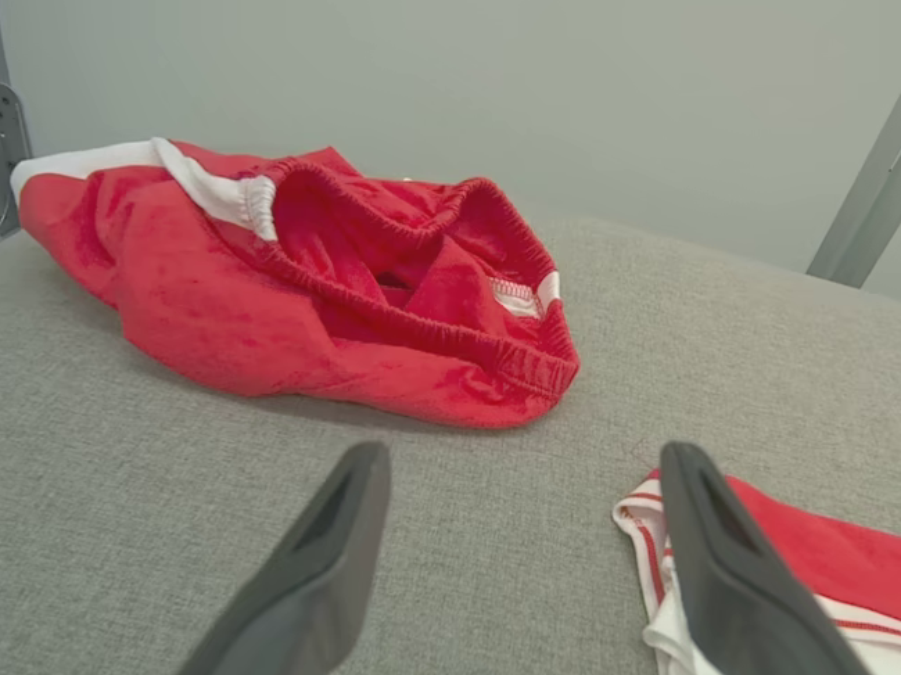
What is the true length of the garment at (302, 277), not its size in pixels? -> Approx. 0.231 m
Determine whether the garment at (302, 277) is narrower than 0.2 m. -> Yes
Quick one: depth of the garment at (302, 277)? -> Approx. 0.265 m
